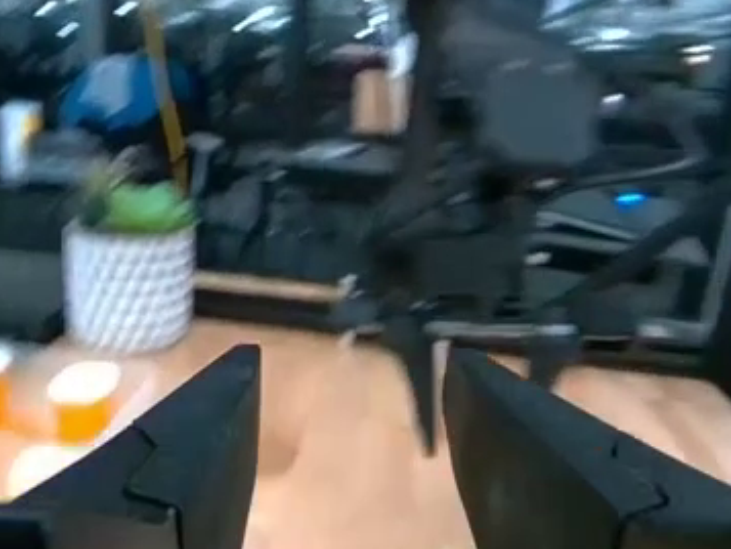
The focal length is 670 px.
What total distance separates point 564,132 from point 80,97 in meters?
2.989

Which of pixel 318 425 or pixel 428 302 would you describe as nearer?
pixel 428 302

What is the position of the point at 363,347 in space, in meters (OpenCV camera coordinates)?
(-0.005, 0.083, 0.763)

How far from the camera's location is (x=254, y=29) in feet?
9.084

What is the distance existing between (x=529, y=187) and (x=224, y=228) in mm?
2772

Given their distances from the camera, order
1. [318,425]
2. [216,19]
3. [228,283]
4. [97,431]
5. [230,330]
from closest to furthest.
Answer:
[97,431]
[318,425]
[230,330]
[228,283]
[216,19]

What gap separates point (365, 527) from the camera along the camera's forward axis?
0.458m

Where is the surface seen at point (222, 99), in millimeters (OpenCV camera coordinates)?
(-639, -777, 2878)

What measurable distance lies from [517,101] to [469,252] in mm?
89

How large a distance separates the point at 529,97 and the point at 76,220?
48.4 cm

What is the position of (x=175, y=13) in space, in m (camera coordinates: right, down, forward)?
(-0.831, -1.138, 2.791)

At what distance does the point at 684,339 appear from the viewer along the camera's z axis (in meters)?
0.826

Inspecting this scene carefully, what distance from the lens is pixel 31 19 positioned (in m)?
2.840

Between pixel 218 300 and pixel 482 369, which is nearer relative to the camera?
pixel 482 369

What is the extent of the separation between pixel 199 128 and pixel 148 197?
238.5cm

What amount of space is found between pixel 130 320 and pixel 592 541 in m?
0.660

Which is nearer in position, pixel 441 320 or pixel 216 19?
pixel 441 320

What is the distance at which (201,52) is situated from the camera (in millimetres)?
2820

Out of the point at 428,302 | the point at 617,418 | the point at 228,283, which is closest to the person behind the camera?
the point at 428,302

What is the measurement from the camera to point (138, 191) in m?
0.673

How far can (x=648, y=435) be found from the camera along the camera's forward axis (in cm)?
63.7

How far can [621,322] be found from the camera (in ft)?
1.318

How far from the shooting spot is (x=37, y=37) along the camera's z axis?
286.2cm
